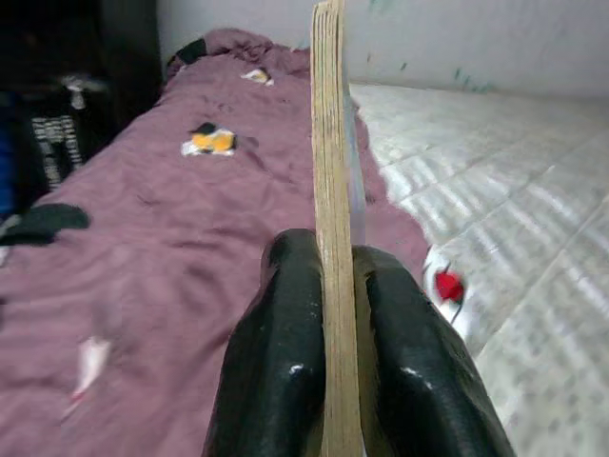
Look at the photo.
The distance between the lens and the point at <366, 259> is 7.9 cm.
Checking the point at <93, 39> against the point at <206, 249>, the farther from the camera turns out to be the point at <93, 39>.
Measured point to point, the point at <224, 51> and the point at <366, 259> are 118.2 cm apart.
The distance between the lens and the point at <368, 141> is 69.1 cm.
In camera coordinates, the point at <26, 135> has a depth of 92.2 cm.
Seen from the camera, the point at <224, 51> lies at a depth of 111.2 cm.
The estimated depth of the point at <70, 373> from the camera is 21.0 cm.
